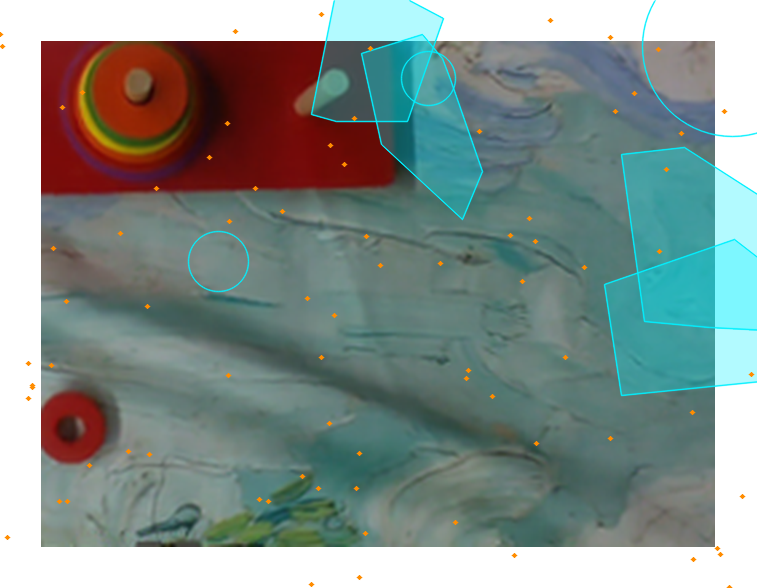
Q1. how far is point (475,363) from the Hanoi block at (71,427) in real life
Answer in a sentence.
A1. I'd say 14.5 cm.

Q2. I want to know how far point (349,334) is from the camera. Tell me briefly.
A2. Somewhere near 43.3 cm.

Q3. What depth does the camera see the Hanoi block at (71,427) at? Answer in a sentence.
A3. It's about 41.4 cm away.

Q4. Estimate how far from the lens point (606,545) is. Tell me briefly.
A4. Maybe 45.4 cm.

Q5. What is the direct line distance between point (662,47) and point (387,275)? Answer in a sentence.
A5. I get 12.9 cm.

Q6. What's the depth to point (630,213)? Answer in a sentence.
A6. The depth is 45.3 cm.

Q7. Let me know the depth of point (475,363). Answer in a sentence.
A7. It's roughly 44.3 cm from the lens.

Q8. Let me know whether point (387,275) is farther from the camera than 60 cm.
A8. No.

